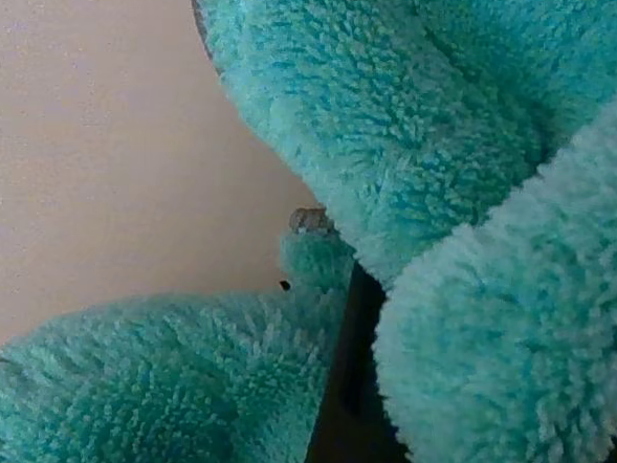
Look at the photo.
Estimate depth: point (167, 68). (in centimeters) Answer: 14 centimeters
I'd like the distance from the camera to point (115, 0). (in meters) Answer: 0.14 meters
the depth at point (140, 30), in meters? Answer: 0.14 meters
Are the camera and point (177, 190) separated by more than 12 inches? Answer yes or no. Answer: no
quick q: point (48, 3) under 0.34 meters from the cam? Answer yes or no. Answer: yes
